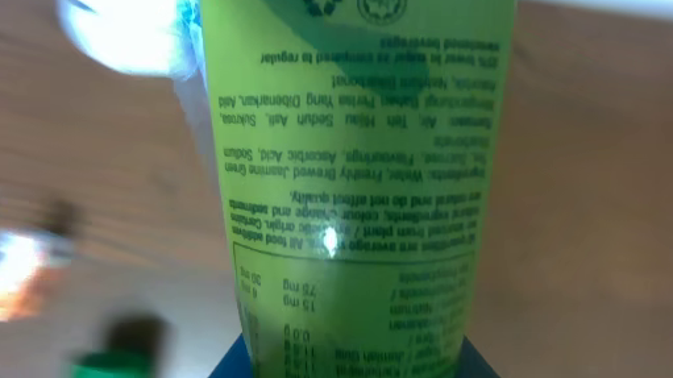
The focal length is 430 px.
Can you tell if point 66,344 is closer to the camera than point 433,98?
no
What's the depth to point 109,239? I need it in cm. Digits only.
42.5
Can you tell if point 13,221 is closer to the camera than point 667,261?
yes
